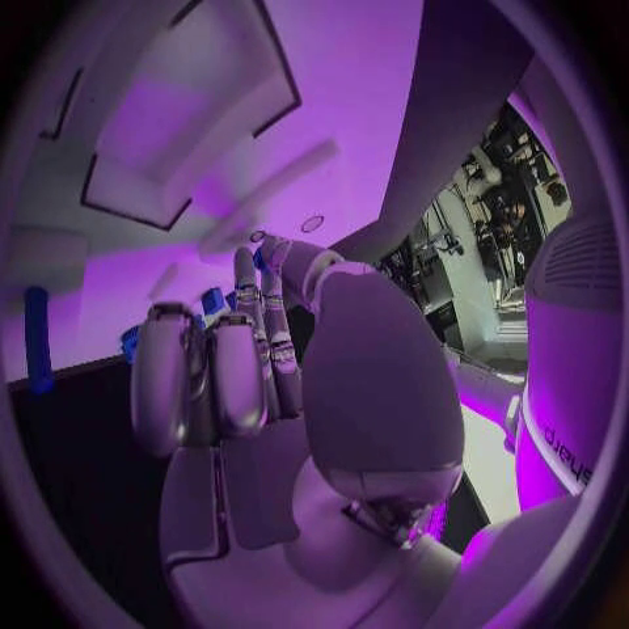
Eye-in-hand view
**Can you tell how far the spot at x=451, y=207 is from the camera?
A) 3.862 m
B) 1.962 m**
B

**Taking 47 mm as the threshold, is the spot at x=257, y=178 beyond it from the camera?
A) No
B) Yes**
B

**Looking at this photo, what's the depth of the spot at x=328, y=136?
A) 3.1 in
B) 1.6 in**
A

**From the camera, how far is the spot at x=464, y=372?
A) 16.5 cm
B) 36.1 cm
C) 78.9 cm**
B

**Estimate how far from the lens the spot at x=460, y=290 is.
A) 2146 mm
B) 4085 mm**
A

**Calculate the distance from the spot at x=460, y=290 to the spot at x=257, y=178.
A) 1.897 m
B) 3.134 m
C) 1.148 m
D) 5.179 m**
B

